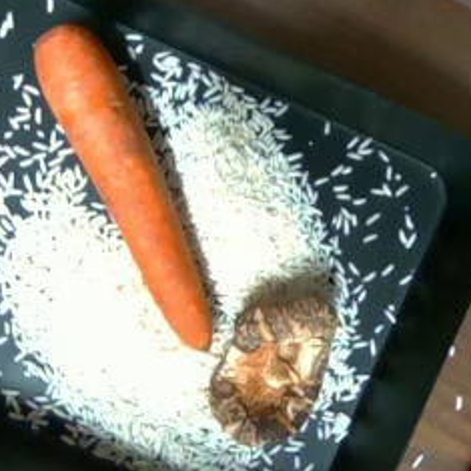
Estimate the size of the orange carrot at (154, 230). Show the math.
True span ~ 13.2 cm
Endpoints: (53, 28), (209, 340)
Span in the image = sqrt((209 - 53)**2 + (340 - 28)**2) = 349 px
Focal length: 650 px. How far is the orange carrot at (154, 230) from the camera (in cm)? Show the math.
Depth = focal length * true span / span in the image = 650 * 13.2 / 349 = 24.6 cm
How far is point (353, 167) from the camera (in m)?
0.276
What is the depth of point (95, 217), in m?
0.265
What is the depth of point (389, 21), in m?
0.280
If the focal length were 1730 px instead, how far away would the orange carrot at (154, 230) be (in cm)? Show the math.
Depth = focal length * true span / span in the image = 1730 * 13.2 / 349 = 65.4 cm
